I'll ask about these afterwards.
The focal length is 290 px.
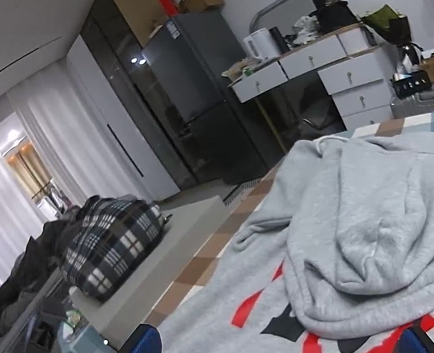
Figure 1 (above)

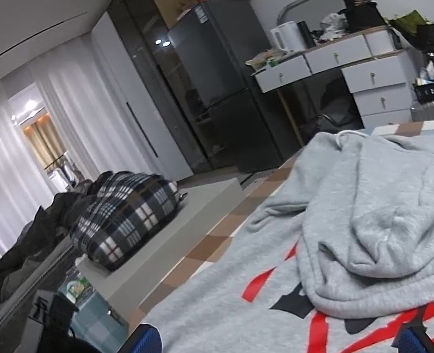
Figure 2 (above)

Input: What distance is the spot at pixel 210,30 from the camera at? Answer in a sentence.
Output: That's 1.91 m.
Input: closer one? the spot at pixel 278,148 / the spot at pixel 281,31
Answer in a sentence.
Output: It looks like the spot at pixel 281,31 is nearer.
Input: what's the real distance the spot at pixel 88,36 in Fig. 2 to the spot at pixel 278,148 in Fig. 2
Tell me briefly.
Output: Close to 2.92 m.
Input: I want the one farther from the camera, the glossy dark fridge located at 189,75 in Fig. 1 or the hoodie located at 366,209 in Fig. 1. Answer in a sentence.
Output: The glossy dark fridge is further away.
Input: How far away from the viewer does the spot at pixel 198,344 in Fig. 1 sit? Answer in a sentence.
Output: The spot at pixel 198,344 in Fig. 1 sits about 0.28 m away.
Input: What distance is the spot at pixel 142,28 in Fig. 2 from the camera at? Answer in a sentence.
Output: I'd estimate 2.60 m.
